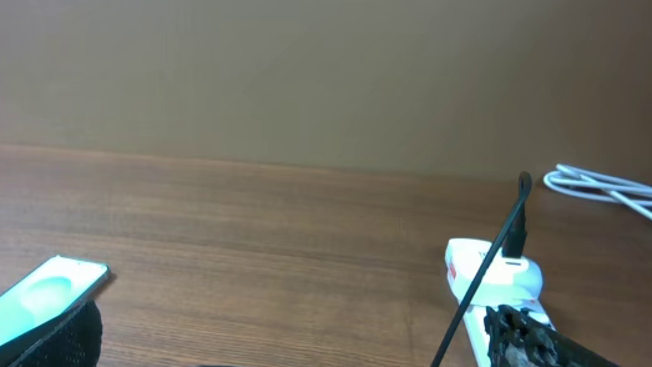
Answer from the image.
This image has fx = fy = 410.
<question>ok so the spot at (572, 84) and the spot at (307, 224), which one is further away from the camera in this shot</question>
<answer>spot at (572, 84)</answer>
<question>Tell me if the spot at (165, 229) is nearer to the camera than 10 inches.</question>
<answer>no</answer>
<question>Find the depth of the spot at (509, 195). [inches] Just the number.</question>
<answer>23.3</answer>
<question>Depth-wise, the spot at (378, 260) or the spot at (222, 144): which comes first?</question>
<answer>spot at (378, 260)</answer>
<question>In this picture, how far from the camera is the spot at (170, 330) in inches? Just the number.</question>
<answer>12.7</answer>
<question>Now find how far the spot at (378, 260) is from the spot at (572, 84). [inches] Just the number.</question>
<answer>15.0</answer>
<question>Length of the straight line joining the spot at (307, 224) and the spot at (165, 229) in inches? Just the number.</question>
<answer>6.5</answer>
